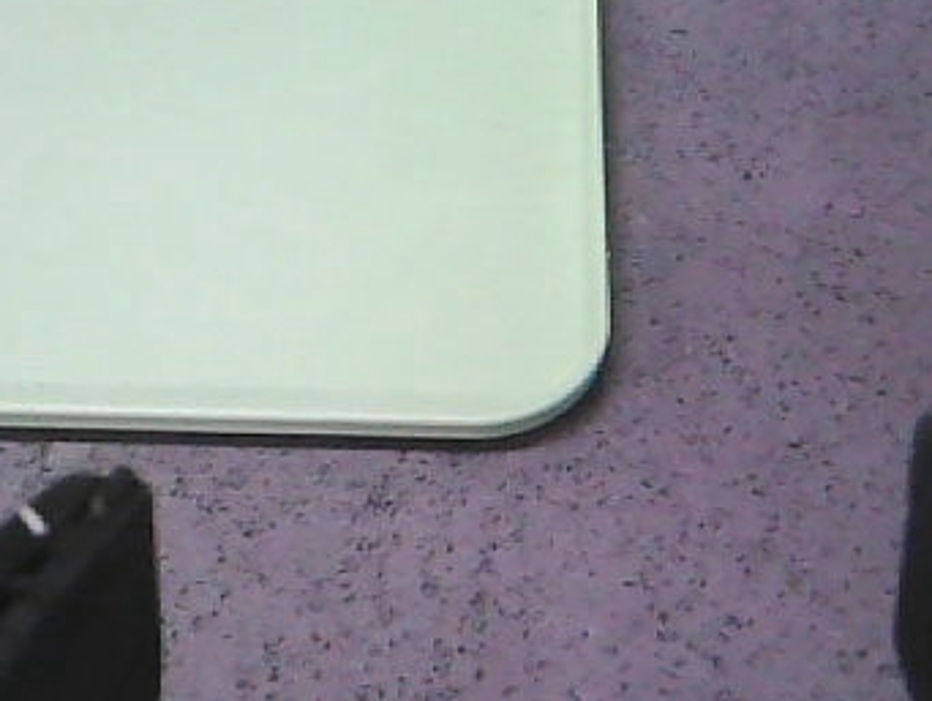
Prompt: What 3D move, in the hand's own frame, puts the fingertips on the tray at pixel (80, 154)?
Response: Left: 13.3 centimeters; down: 6.4 centimeters; forward: 29.4 centimeters

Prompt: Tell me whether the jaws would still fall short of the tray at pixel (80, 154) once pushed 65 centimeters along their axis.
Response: No

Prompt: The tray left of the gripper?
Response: Yes

